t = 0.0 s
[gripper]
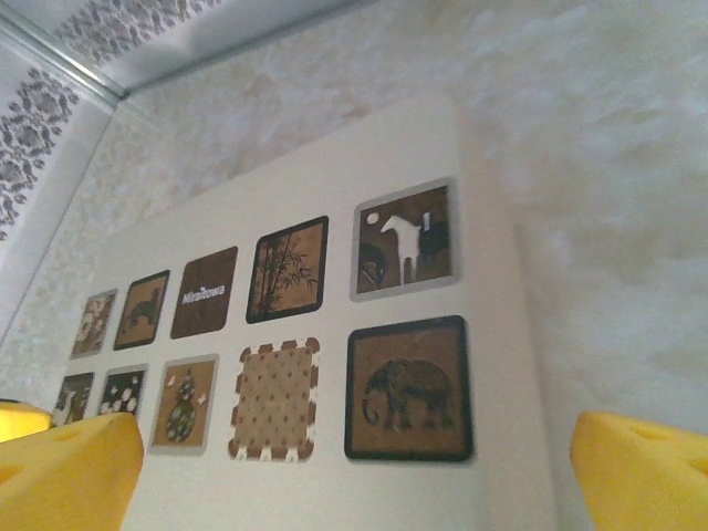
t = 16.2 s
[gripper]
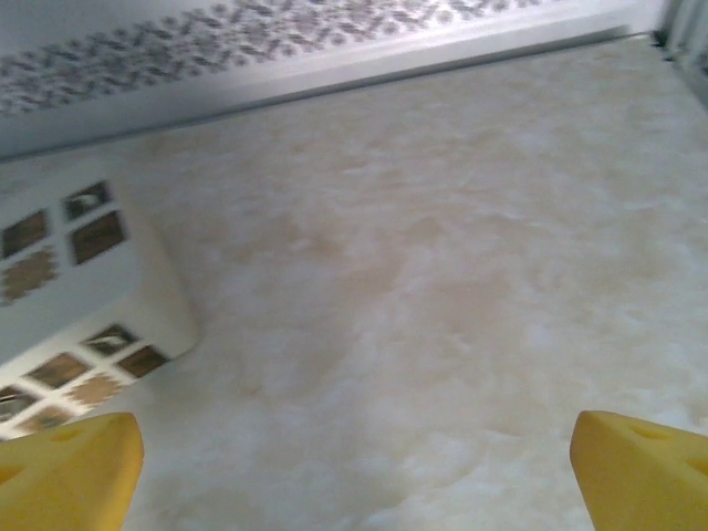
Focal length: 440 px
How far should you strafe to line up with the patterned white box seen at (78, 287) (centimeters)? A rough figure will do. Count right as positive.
-18
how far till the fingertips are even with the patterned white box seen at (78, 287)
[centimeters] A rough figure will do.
18
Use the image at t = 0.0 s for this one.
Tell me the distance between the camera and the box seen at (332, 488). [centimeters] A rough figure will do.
13
